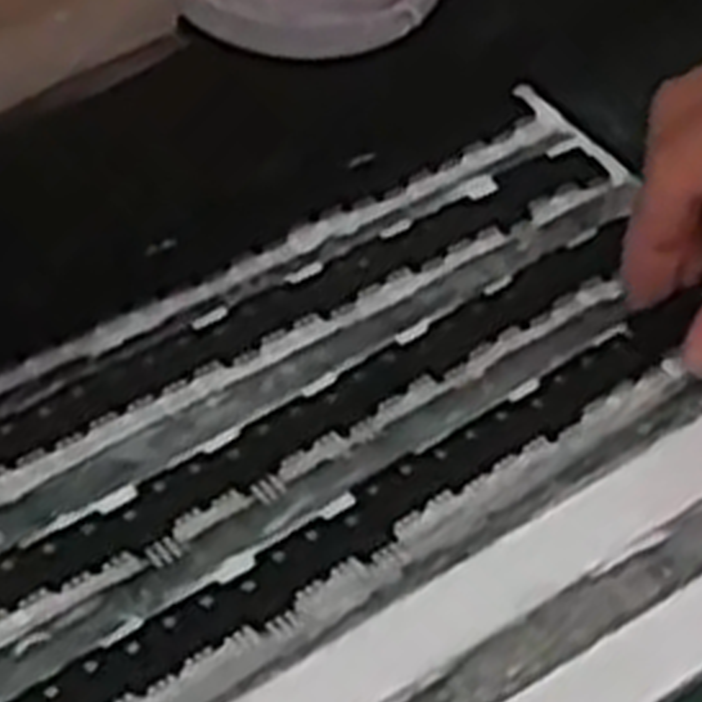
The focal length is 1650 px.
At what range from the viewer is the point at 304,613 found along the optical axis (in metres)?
0.384

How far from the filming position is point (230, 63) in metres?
0.548

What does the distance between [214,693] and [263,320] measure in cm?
11.1

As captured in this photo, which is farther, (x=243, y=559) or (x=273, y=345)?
(x=273, y=345)

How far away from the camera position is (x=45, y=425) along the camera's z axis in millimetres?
419

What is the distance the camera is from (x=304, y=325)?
444mm

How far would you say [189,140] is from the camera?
1.785ft

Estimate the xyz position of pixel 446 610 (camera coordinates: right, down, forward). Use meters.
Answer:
(0.022, 0.061, 0.387)

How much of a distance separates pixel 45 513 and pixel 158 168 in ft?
0.536

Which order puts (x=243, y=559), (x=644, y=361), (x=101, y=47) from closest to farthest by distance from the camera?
(x=243, y=559)
(x=644, y=361)
(x=101, y=47)

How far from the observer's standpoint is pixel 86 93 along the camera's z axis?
1.762 ft

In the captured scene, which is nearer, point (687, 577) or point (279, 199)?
point (687, 577)

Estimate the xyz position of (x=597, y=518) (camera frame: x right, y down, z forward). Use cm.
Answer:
(6.2, 4.2, 40.8)

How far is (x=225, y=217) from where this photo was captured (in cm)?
54.0

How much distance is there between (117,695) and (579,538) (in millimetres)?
117

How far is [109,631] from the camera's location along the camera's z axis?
38.2 centimetres

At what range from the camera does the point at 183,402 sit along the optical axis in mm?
428

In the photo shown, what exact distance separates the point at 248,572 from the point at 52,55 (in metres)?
0.200

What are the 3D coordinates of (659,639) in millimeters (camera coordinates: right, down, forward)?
(73, 68, 384)

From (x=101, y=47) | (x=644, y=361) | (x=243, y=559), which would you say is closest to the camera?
(x=243, y=559)

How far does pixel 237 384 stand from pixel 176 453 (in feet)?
0.085

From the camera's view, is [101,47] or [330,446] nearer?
[330,446]
